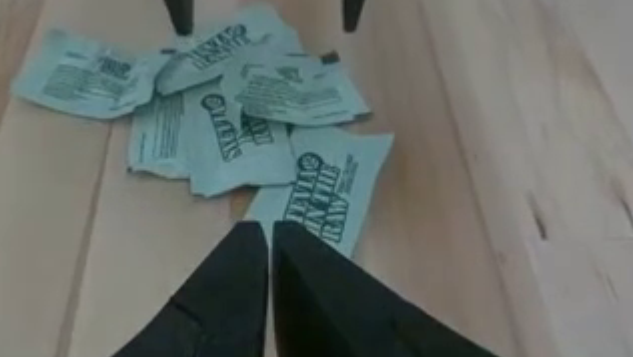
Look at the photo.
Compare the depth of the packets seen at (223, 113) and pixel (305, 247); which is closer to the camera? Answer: pixel (305, 247)
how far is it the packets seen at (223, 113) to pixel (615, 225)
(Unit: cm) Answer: 12.5
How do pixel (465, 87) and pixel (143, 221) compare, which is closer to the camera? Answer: pixel (143, 221)
